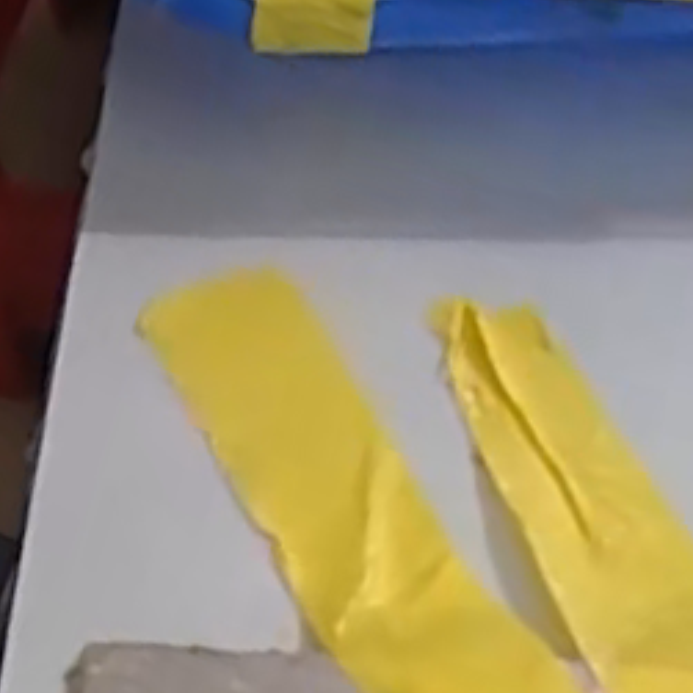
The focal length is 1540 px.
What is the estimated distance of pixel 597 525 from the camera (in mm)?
190

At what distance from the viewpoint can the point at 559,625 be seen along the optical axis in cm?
18.1

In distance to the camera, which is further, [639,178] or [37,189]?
[37,189]

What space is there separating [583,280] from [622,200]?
0.01 meters

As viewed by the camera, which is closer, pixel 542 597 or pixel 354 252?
pixel 542 597

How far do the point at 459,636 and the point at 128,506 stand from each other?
0.04m

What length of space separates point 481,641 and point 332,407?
37 millimetres

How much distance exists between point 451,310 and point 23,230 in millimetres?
678

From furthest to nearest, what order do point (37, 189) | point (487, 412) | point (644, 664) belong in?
point (37, 189)
point (487, 412)
point (644, 664)

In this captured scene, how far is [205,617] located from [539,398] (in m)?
0.05

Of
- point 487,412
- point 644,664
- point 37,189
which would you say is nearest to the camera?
point 644,664

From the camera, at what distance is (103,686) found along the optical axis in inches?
7.19

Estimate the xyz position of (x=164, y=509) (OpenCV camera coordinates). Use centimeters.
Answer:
(-2.3, 2.0, 19.5)

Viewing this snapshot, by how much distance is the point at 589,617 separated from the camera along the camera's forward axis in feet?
0.59

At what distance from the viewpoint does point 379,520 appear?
7.54 inches

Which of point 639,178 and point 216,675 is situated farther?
point 639,178

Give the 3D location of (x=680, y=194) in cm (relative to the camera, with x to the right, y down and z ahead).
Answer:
(4.7, -2.1, 21.3)

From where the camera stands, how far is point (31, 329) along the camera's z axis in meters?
0.92

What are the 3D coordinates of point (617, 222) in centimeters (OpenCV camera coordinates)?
(3.7, -1.7, 21.1)

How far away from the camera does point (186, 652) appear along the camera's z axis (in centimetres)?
18.3

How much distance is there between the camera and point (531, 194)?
213 mm

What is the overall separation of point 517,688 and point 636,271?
6.3 cm

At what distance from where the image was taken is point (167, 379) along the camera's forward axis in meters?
0.20
